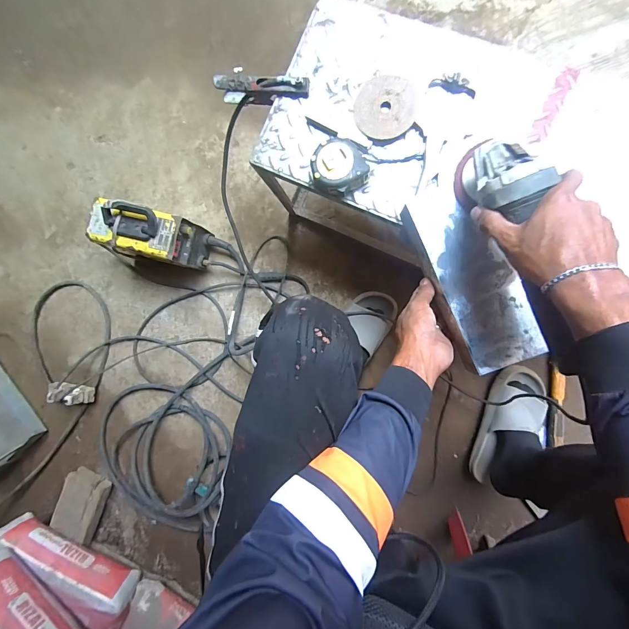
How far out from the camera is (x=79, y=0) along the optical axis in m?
0.917

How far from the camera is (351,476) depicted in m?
0.305

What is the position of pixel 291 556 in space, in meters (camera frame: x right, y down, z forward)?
(-0.018, 0.187, 0.257)

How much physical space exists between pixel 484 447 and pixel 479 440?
1.7cm

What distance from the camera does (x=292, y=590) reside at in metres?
0.235

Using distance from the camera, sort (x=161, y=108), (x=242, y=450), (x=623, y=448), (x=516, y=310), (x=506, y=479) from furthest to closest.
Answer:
(x=161, y=108), (x=506, y=479), (x=516, y=310), (x=242, y=450), (x=623, y=448)

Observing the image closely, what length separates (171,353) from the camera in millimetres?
900

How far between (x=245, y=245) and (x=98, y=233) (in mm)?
333

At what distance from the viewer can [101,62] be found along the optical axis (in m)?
0.961

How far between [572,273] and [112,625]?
44.00 inches

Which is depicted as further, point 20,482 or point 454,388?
point 20,482

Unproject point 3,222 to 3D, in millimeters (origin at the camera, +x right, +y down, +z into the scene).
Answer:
(-965, -287, 1016)

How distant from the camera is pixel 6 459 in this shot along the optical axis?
34.65 inches

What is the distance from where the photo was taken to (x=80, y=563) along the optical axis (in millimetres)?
800

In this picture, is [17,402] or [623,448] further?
[17,402]

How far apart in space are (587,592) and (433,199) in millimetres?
474

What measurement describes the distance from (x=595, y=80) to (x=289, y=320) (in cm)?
94.8

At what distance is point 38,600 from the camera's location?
2.273ft

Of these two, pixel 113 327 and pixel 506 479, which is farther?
pixel 113 327

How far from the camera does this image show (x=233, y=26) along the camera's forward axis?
88.5 centimetres

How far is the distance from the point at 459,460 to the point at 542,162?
74.4 centimetres

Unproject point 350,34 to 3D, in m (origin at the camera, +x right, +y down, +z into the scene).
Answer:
(0.058, -0.454, 0.533)

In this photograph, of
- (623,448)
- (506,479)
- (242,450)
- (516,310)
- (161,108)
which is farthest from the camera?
(161,108)
